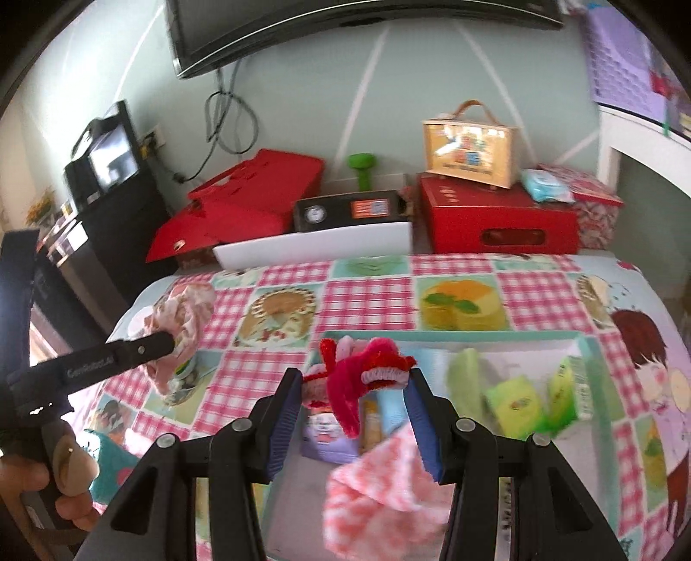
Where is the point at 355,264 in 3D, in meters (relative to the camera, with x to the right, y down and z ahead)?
(0.008, -0.061, 0.404)

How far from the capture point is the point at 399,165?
622mm

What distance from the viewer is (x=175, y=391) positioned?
0.292m

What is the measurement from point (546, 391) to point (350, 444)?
19.6 cm

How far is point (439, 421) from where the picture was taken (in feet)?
0.244

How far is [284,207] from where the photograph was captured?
1.484ft

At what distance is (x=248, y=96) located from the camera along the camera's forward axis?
1.718ft

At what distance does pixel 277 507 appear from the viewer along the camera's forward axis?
16.6cm

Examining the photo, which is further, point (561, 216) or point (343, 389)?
point (561, 216)

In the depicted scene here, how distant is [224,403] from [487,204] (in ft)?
1.706

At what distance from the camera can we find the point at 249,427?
7.0 cm

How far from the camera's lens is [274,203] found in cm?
45.8

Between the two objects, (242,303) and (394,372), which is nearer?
(394,372)

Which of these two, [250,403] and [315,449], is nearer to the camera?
[315,449]

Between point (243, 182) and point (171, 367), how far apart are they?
1.540 feet

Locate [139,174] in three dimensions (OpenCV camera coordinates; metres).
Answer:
(-0.655, -0.402, 0.555)

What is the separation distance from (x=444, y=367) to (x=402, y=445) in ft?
0.292

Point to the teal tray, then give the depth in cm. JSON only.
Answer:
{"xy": [449, 337], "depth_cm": 25.1}

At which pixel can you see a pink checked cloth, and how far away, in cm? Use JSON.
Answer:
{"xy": [385, 488], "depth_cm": 14.0}
